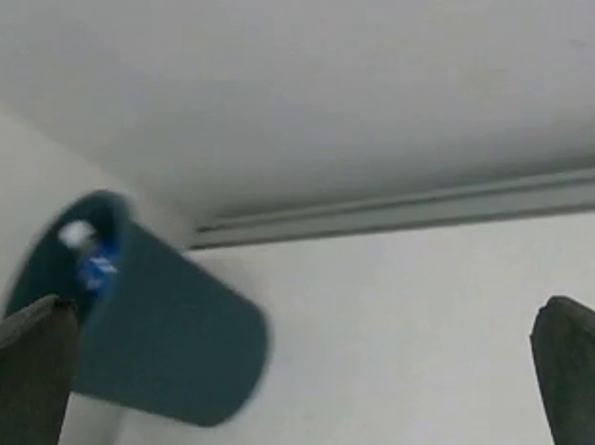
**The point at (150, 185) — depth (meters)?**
1.145

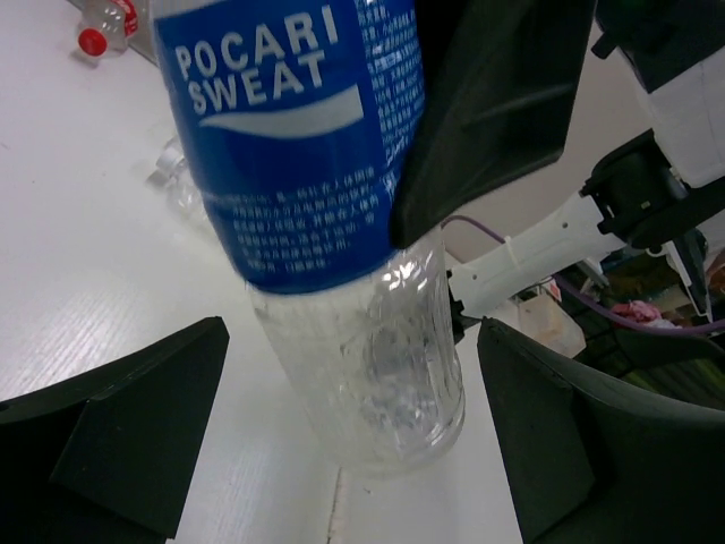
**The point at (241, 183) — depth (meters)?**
0.101

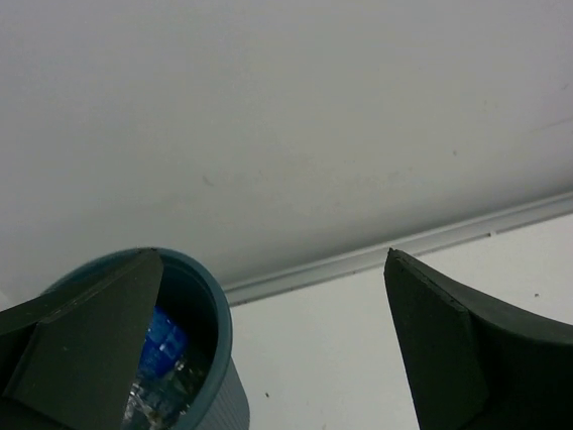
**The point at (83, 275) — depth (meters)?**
0.429

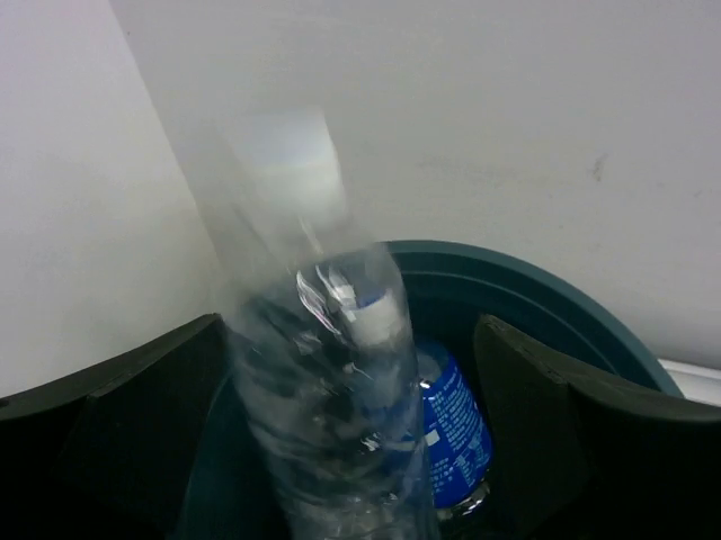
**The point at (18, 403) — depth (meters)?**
0.078

